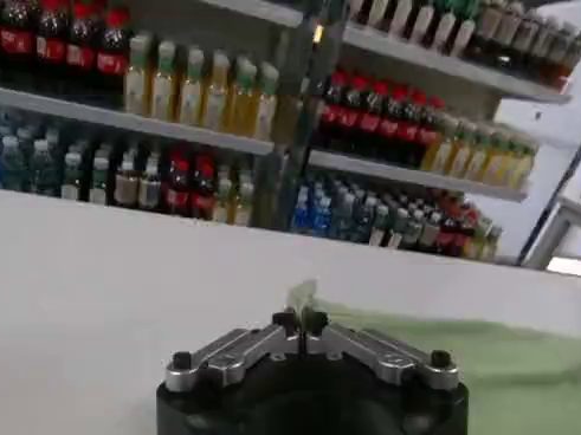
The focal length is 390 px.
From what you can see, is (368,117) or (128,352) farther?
(368,117)

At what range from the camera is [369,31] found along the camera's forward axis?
3.740ft

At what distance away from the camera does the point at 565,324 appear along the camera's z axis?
1.597 feet

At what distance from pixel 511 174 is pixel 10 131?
5.439 ft

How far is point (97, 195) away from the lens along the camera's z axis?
110.3cm

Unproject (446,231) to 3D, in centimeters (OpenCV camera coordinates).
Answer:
(57.4, 5.1, 145.8)

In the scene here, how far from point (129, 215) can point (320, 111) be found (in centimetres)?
74.8

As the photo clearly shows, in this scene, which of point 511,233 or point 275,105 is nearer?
point 275,105

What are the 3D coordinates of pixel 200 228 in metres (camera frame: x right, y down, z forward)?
(-0.104, 0.013, 0.445)

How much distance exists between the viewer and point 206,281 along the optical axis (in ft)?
1.176

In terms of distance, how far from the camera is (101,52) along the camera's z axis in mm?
982

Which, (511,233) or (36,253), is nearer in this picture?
(36,253)

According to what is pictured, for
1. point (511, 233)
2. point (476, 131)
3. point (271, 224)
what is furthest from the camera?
point (511, 233)

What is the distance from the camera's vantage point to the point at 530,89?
1.341 metres

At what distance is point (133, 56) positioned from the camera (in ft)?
3.305

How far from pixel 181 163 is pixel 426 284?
0.876 meters

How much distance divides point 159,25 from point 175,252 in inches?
43.44

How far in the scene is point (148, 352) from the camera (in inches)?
10.46

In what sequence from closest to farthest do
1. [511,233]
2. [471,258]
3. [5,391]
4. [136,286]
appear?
1. [5,391]
2. [136,286]
3. [471,258]
4. [511,233]

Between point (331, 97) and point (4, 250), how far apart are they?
1.021 meters

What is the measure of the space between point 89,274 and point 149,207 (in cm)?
87.7

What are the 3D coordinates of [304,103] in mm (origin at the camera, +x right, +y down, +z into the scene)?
(37, -305, 1049)

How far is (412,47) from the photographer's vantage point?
1.161 metres
